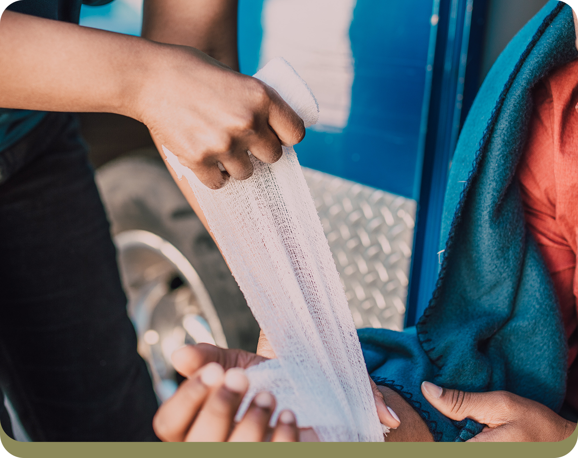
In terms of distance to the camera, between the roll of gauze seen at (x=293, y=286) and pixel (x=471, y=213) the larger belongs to pixel (x=471, y=213).
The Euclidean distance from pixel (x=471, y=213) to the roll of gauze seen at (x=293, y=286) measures 20 cm.
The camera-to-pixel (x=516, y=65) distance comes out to 47 cm.
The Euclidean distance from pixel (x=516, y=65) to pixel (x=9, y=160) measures 49 cm.
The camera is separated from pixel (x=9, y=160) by 52 cm.
